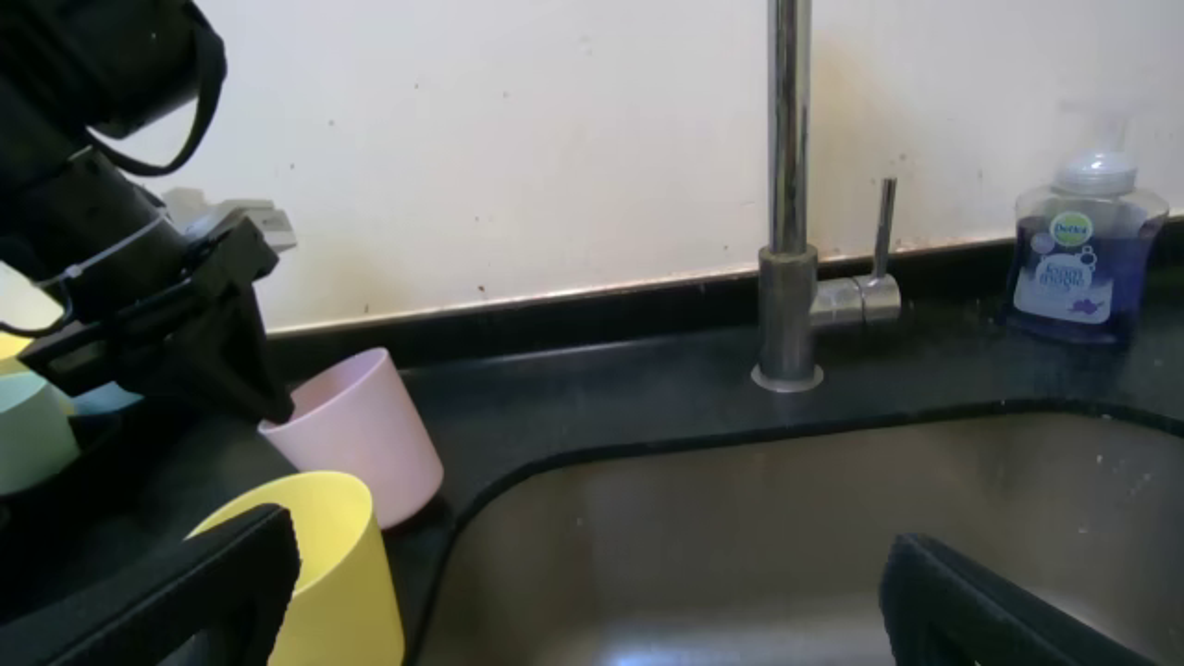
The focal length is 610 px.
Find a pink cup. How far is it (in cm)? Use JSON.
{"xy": [361, 435], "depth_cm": 30.8}
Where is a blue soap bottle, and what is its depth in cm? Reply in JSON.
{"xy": [1086, 250], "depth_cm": 40.3}
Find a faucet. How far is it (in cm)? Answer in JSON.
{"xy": [790, 187], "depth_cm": 37.1}
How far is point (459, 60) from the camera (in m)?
0.444
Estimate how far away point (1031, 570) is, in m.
0.402
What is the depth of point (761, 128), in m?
0.461
